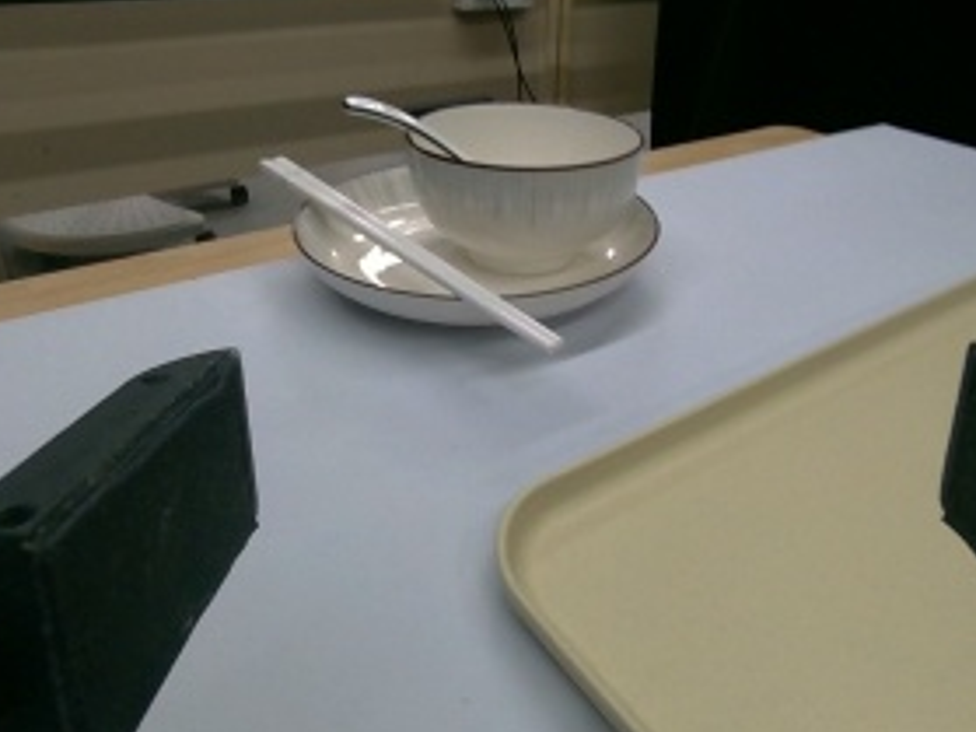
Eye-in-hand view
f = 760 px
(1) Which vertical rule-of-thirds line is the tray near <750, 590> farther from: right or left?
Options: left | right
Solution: left
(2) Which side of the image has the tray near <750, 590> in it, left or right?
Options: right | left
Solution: right
